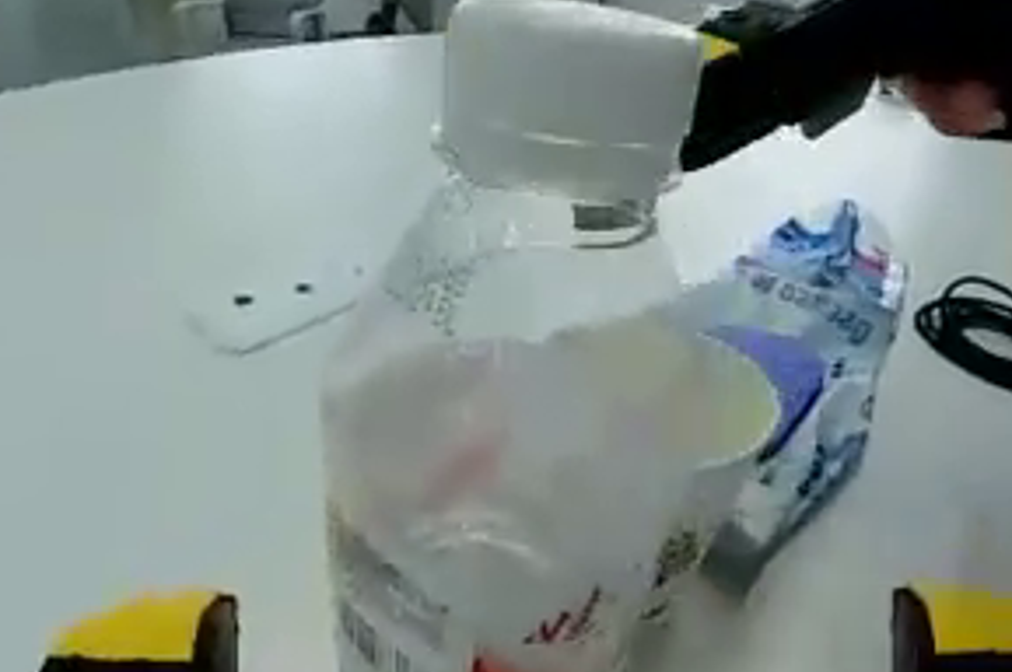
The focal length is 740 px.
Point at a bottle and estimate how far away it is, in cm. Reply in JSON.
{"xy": [509, 372], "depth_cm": 8.9}
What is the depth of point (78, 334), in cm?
29.2
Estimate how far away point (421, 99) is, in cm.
76.4
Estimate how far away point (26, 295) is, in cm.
30.9
